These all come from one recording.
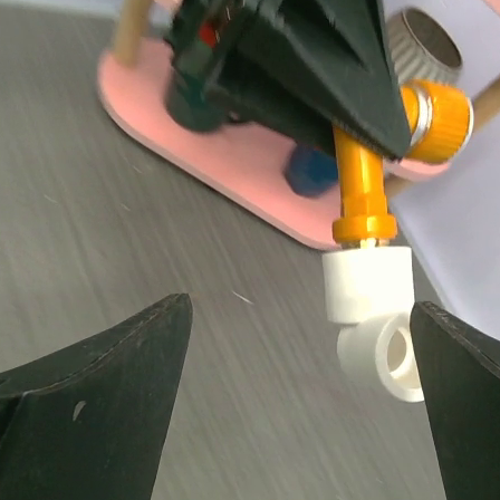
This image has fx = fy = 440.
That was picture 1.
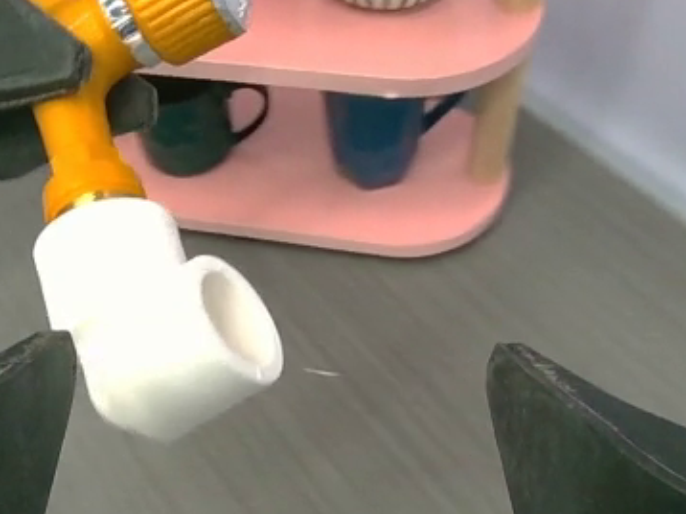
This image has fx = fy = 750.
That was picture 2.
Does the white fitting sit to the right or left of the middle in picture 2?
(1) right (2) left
2
